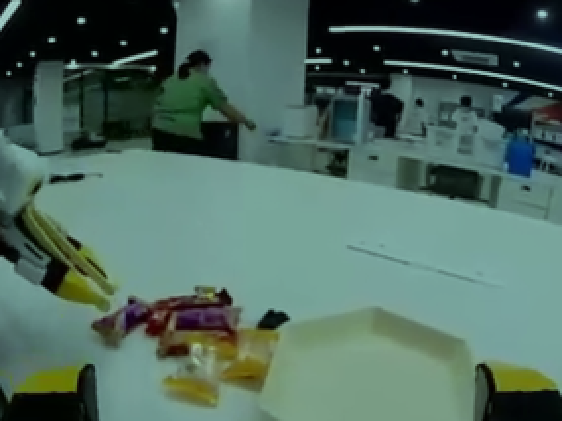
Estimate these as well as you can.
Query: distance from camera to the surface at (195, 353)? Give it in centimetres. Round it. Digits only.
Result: 29
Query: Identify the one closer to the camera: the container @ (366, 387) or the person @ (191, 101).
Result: container
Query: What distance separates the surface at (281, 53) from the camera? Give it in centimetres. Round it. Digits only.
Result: 319
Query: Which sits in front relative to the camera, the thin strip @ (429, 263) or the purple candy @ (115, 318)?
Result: purple candy
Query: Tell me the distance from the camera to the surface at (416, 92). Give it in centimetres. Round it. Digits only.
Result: 566
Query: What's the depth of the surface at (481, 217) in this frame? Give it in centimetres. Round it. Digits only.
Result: 88
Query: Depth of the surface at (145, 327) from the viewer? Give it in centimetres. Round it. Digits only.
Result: 36
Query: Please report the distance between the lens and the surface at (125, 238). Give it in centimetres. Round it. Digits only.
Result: 61
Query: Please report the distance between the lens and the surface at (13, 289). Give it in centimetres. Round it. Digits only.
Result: 38
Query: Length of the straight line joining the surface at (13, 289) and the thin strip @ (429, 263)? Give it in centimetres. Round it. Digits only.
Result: 70
